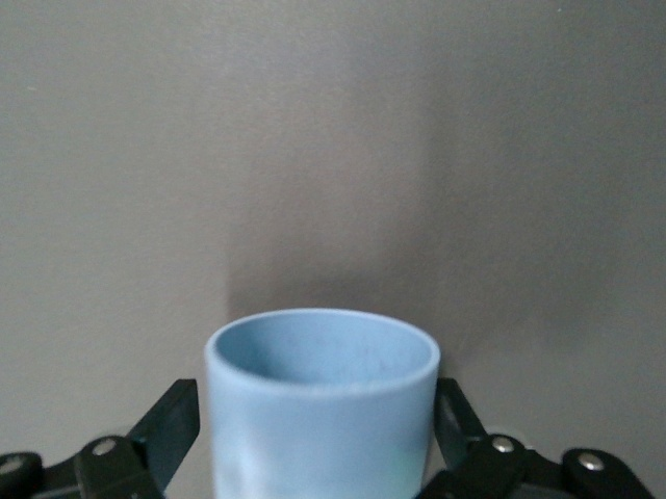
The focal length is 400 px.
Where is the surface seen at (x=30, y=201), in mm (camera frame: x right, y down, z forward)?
(-147, -24, 192)

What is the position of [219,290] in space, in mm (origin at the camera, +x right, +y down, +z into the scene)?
(-53, 18, 183)

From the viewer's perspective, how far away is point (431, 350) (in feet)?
0.485

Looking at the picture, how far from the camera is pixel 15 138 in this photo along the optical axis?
193mm

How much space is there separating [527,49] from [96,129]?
198mm

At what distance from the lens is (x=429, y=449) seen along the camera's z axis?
17.8 cm

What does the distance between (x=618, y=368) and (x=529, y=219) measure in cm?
7.2

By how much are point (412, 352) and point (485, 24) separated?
5.62 inches

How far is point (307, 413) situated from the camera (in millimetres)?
113

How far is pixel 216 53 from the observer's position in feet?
0.602

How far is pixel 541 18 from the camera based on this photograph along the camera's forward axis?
0.170 metres

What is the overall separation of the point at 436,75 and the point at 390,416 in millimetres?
140

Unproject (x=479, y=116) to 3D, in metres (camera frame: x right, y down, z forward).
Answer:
(0.062, -0.058, 0.173)

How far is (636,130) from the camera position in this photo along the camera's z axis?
167 millimetres

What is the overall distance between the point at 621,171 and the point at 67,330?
0.259 metres

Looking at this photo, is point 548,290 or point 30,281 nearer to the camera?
point 548,290

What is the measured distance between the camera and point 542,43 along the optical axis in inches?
6.70

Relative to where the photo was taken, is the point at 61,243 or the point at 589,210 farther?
the point at 61,243

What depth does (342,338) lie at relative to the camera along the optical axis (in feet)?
0.542

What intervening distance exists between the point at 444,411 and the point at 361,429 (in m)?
0.033

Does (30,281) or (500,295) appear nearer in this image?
(500,295)
